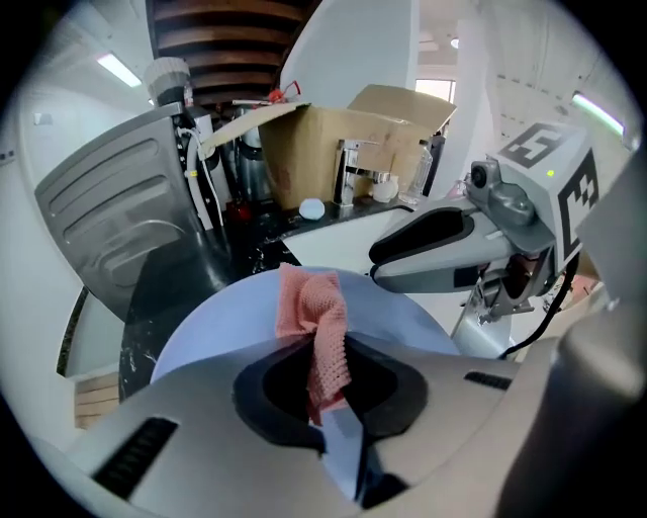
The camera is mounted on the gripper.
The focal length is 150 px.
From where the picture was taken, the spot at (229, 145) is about 126 centimeters away.
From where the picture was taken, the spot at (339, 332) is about 9 centimeters away.
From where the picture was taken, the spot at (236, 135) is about 21 centimeters away.
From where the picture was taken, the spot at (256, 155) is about 98 centimeters away.
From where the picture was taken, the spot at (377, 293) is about 16 centimeters away.
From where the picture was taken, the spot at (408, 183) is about 51 centimeters away.
